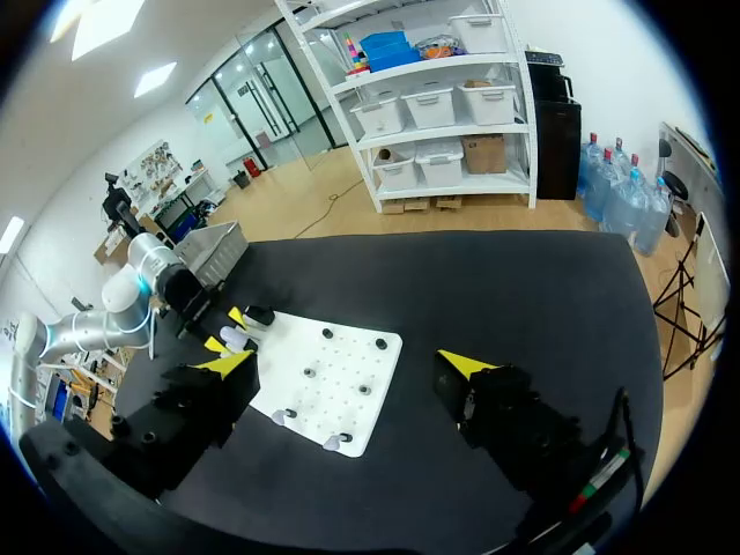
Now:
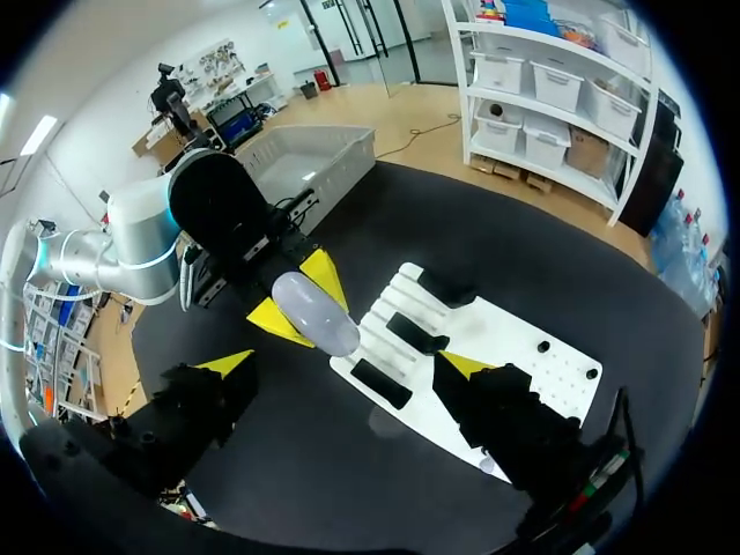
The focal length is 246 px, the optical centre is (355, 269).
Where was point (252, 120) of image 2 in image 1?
[196, 218]
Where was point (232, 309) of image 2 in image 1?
[171, 361]
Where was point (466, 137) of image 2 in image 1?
[371, 188]
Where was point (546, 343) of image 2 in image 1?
[326, 331]
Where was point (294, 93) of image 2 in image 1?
[229, 184]
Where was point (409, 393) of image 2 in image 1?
hidden
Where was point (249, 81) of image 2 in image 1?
[187, 180]
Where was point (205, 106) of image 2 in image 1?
[152, 211]
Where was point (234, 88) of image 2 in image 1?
[174, 189]
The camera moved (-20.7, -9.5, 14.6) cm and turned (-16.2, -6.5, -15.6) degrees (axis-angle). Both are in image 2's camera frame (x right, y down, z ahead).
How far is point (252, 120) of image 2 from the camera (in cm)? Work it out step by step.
Match in image 1: (196, 218)
Lens distortion: too large to triangulate
Depth ≈ 293.5 cm
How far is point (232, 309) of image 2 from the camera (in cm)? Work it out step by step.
Match in image 1: (171, 361)
Lens distortion: too large to triangulate
Depth ≈ 35.1 cm
